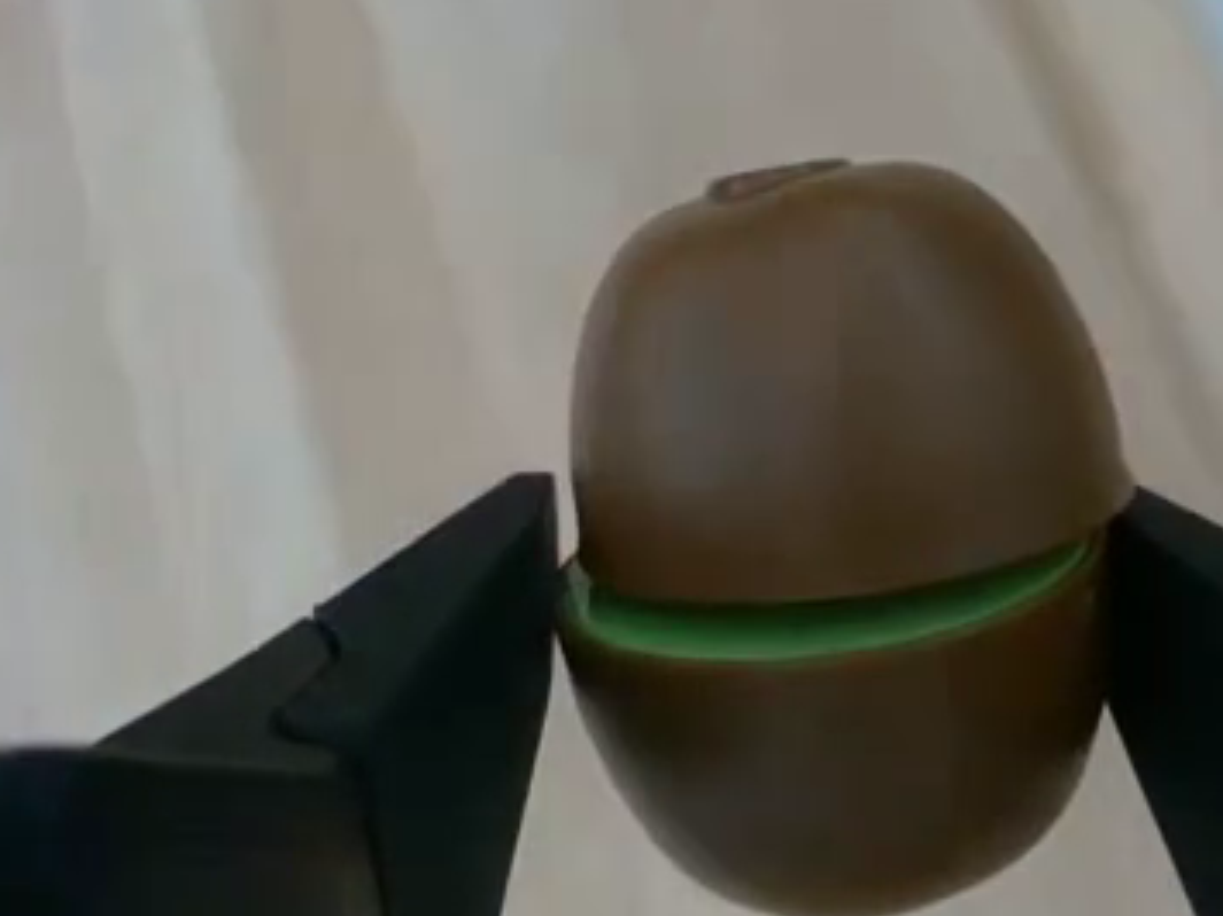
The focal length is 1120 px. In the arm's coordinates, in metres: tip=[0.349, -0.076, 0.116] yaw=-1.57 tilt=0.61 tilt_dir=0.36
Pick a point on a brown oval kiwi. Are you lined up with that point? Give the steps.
Brown oval kiwi: pixel (838, 525)
Where the gripper would land if lowered straight down: (839, 539)
Gap right in the image ~ 0.003 m
Gap up in the image ~ 0.000 m
Image right, in the arm's axes = (cos(yaw), sin(yaw)) = (cos(-1.57), sin(-1.57)) = (0.001, -1.000)
Image up, in the arm's axes = (-sin(yaw), cos(yaw)) = (1.000, 0.001)
Move = gap right * image right + gap up * image up = 0.003 * (0.001, -1.000) + 0.000 * (1.000, 0.001) = (0.000, -0.003) m
Goal = tip + move = (0.349, -0.076) + (0.000, -0.003) = (0.349, -0.079) m
Length of the move = sqrt(0.000**2 + (-0.003)**2) = 0.003 m
Lined up (within 0.02 m)? 0.003 < 0.02, so yes
